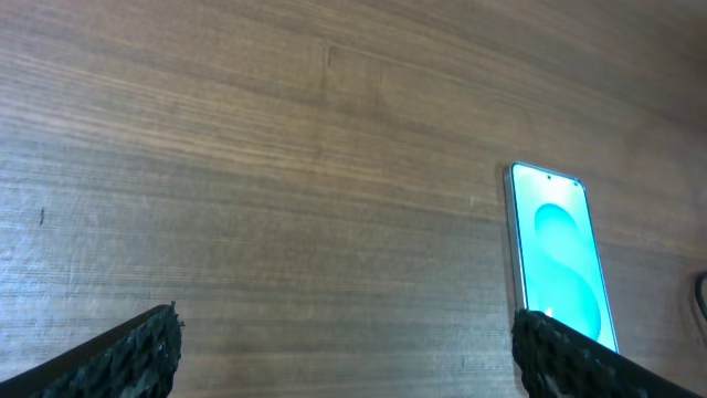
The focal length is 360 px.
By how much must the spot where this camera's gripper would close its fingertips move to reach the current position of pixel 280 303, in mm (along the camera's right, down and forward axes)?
(-33, 14, 71)

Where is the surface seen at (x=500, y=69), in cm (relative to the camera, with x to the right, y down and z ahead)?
(12.2, -10.8, 29.5)

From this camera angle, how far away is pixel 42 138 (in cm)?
15.3

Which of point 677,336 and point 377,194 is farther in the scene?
point 677,336

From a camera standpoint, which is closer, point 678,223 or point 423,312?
point 423,312

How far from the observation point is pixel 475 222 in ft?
0.744

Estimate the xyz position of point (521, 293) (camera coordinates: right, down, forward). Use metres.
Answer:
(0.102, 0.057, 0.216)

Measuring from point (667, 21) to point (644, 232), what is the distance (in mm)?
368

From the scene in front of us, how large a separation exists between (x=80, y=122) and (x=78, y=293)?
77mm

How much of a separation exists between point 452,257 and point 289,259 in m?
0.096

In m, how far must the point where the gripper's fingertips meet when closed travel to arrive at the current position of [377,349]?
0.090

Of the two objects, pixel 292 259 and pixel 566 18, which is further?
pixel 566 18

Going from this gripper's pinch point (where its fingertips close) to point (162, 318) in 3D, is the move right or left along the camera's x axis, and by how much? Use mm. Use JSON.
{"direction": "left", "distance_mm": 46}

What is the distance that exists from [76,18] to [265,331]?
180mm

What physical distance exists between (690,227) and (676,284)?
73 millimetres

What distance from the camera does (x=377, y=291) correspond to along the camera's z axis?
0.186 metres

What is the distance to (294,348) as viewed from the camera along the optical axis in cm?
16.1

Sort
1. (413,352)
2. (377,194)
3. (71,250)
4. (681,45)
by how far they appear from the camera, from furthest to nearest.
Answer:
(681,45), (377,194), (413,352), (71,250)

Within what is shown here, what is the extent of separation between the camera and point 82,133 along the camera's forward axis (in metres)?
0.159

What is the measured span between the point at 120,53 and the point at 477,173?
0.218 m

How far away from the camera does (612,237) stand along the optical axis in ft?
0.895

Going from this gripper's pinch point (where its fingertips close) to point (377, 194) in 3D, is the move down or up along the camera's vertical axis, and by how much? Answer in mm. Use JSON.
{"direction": "up", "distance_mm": 37}

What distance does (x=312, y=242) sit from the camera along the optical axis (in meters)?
0.182

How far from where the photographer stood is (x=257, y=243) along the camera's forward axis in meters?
0.171

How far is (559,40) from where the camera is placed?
349 mm

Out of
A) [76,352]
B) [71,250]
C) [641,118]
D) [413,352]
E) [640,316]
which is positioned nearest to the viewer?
[76,352]

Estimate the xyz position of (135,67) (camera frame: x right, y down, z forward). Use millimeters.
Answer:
(-111, -67, 179)
